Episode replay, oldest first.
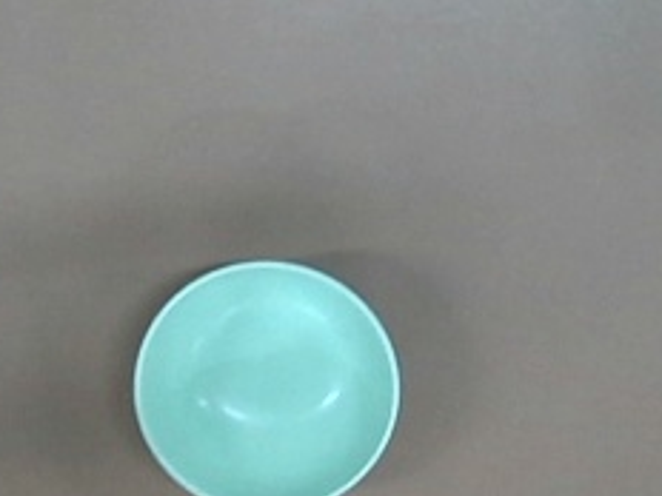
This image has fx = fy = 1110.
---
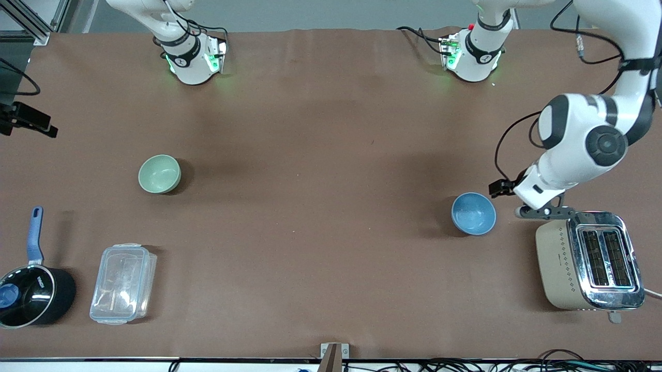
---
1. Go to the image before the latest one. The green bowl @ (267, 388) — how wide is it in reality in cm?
13.6 cm.
